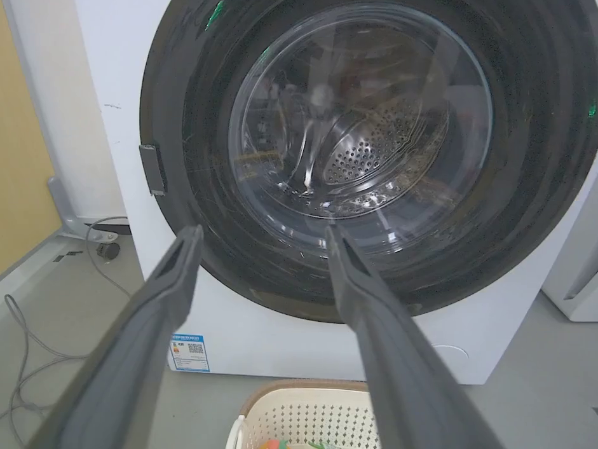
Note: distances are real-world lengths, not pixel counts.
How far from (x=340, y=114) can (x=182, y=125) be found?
0.20 metres

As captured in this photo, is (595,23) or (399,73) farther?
(399,73)

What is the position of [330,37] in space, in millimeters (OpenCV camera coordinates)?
(34, -203, 332)

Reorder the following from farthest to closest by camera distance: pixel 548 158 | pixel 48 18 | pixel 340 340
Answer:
pixel 48 18 → pixel 340 340 → pixel 548 158

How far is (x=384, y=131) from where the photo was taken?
16.23 inches

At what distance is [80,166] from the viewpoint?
93.2 cm

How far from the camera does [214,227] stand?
0.40 meters

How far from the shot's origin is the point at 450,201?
424mm

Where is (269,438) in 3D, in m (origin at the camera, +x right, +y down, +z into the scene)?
(-0.048, 0.337, 0.490)

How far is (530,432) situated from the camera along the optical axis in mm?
573

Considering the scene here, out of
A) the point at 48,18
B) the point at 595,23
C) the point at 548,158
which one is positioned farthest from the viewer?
the point at 48,18

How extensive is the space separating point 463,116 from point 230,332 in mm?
476

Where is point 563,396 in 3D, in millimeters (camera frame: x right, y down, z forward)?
(515, 336, 632)

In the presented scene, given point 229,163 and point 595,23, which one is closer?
point 595,23

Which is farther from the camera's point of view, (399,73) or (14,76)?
(14,76)

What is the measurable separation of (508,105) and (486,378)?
0.51 metres

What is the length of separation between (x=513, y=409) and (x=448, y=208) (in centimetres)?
46.1

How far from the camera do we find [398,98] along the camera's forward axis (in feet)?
1.26

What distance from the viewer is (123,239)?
1.04m

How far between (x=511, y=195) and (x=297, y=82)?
28.1cm

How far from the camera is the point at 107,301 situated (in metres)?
0.80

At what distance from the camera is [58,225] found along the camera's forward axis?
37.16 inches

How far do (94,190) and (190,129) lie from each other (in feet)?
2.78
